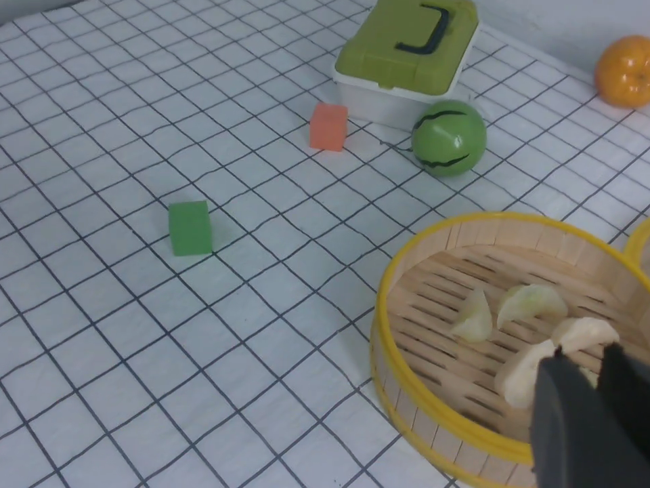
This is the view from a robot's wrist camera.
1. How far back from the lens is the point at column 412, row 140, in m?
0.626 m
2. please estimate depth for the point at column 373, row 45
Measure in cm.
65.2 cm
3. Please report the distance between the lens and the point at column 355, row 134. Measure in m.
0.696 m
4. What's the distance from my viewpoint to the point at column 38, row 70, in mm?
797 mm
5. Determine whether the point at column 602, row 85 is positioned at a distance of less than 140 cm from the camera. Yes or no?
Yes
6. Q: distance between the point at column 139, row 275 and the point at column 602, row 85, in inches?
22.0 in
